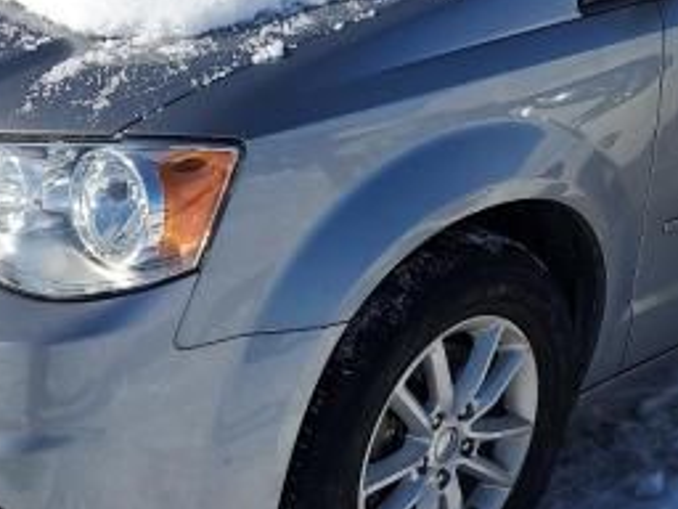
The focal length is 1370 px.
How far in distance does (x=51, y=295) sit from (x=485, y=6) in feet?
2.86

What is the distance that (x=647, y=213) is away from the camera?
2.63m

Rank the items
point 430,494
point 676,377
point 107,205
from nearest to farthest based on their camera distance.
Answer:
point 107,205
point 430,494
point 676,377

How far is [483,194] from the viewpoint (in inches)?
87.8

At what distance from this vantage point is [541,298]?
2419mm

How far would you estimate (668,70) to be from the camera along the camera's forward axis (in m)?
2.54

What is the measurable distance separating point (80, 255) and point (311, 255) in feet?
1.10

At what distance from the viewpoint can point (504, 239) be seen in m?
2.35

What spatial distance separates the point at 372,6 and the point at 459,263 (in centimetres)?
44

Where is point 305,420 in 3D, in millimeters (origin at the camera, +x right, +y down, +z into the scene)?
(-51, 254, 2105)

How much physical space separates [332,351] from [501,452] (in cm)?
61

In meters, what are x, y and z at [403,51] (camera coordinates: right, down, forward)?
(0.10, -0.31, 2.12)

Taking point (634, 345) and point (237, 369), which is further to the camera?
point (634, 345)

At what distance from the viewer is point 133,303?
6.09 ft

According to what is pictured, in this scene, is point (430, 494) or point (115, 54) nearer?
point (115, 54)

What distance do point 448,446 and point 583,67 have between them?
70cm

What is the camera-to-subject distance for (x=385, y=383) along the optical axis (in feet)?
7.09

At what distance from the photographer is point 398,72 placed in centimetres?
210

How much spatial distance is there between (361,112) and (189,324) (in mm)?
415

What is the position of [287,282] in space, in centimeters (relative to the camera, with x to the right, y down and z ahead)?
(-7, 4, 197)

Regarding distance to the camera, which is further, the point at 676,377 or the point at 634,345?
the point at 676,377

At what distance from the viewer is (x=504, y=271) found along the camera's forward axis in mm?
2315

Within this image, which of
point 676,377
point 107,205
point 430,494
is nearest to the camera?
point 107,205
